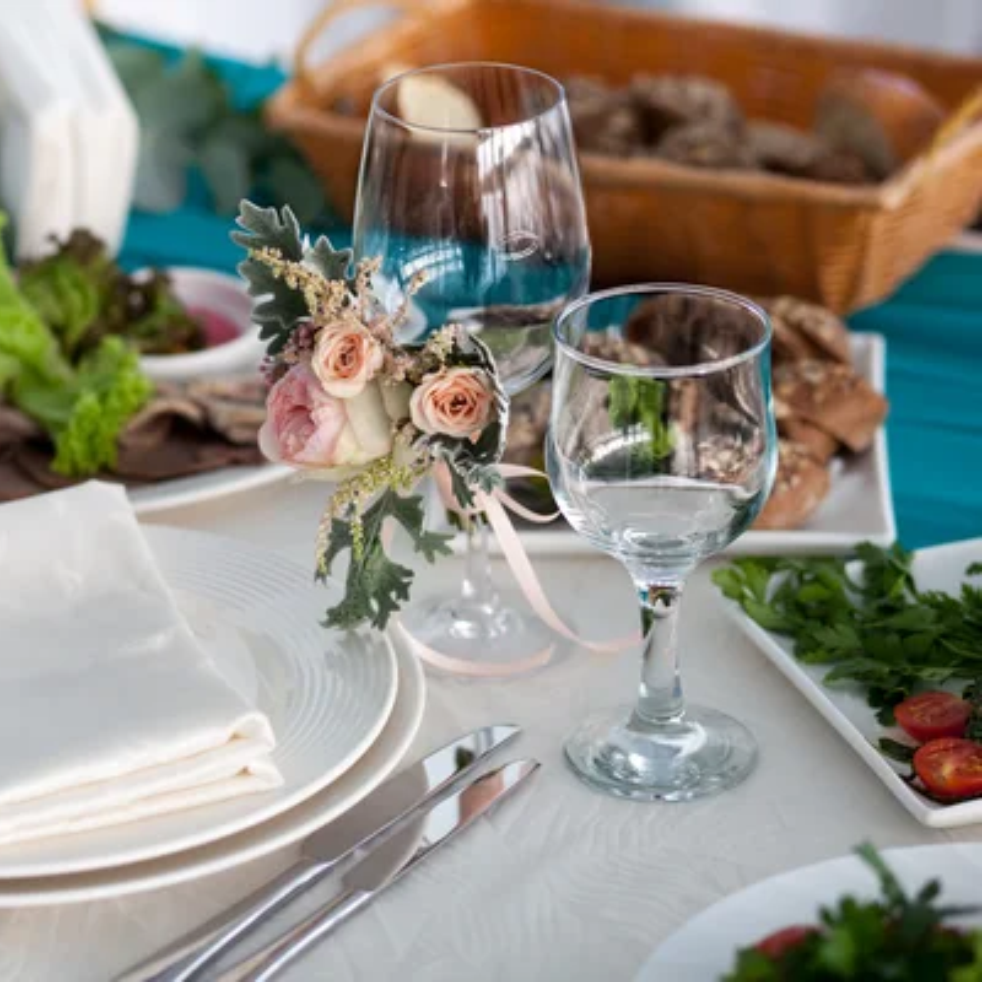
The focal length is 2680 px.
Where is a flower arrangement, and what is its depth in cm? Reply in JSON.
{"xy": [364, 408], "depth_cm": 97.5}
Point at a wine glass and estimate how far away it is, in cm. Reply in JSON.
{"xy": [477, 271], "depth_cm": 102.0}
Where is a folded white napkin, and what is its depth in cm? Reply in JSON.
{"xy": [47, 668], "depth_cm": 100.2}
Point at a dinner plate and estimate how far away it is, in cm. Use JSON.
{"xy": [72, 882], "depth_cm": 91.4}
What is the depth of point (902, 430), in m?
1.28
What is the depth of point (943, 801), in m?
0.94
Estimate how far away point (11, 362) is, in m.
1.27
